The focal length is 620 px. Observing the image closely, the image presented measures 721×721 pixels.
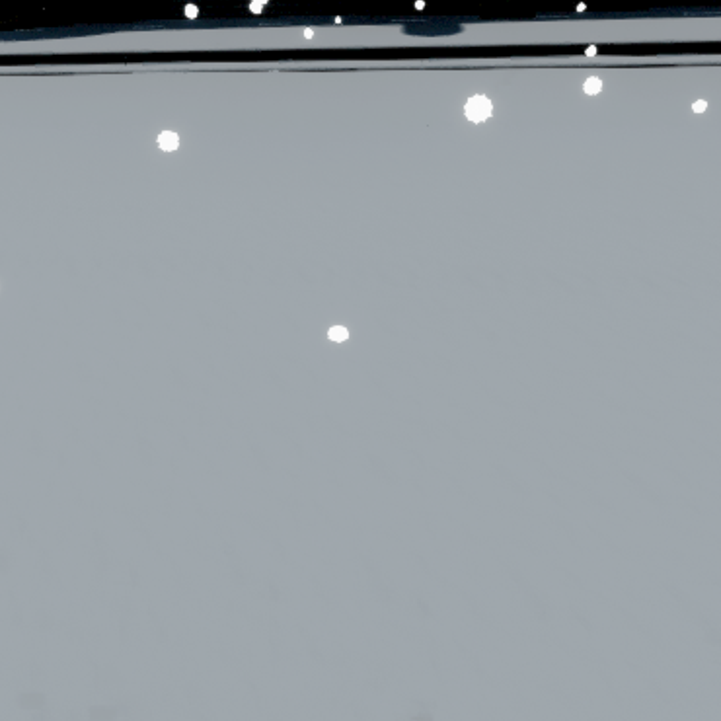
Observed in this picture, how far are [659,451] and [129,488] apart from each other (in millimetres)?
2760

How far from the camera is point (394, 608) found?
2677 millimetres

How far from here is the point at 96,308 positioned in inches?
174

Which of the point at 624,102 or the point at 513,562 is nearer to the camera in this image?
the point at 513,562

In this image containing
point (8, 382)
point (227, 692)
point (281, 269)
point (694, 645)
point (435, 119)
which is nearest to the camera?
point (227, 692)

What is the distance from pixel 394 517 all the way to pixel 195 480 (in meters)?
1.03

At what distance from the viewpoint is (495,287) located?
15.6 ft

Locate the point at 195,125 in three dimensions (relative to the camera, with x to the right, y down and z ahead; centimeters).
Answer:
(-215, -304, 784)

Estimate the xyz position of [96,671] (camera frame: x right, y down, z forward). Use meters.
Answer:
(-1.05, 1.23, 2.38)

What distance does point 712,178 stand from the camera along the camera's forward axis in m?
6.40

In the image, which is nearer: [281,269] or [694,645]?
[694,645]

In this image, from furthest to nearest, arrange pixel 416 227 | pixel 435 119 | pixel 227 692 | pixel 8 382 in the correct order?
pixel 435 119 → pixel 416 227 → pixel 8 382 → pixel 227 692

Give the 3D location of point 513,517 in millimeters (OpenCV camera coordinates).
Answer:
(710, 743, 3072)

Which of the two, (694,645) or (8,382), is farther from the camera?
(8,382)

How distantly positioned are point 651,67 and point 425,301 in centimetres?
764

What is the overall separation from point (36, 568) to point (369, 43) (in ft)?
32.0

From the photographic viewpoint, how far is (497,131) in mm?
7559

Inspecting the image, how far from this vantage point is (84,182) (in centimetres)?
636

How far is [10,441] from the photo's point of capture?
131 inches

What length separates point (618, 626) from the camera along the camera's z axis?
8.74 feet

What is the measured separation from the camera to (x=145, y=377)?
3817 mm

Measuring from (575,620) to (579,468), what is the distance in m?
0.87

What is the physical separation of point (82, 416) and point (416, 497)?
1.98m
